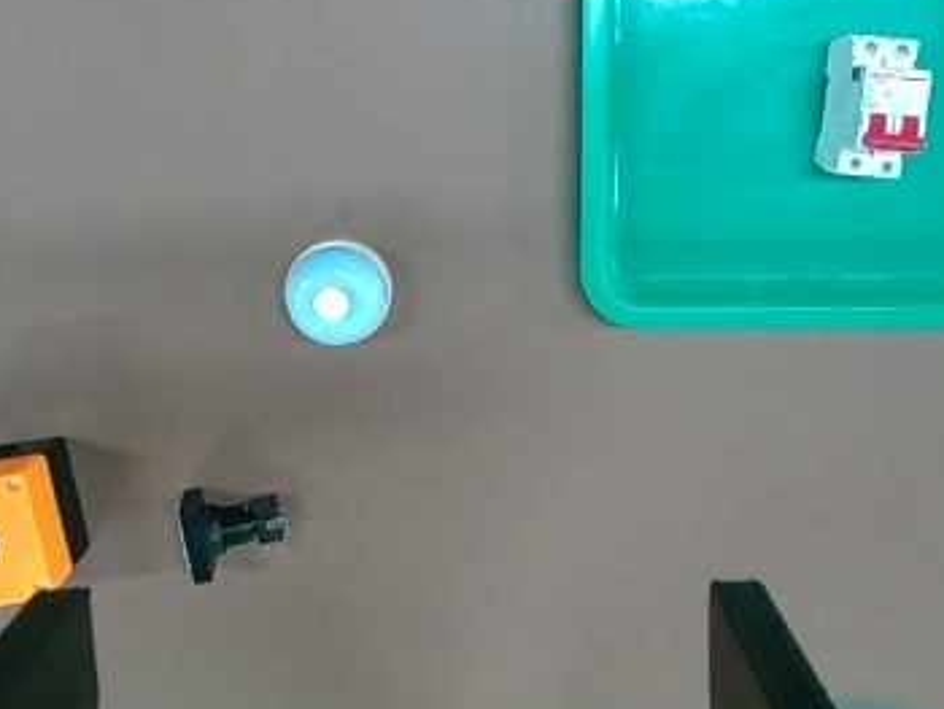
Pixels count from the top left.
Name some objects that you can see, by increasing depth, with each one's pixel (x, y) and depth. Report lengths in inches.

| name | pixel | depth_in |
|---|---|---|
| white circuit breaker | [875, 117] | 21.8 |
| blue white round button | [338, 292] | 23.7 |
| black plastic part | [206, 532] | 25.1 |

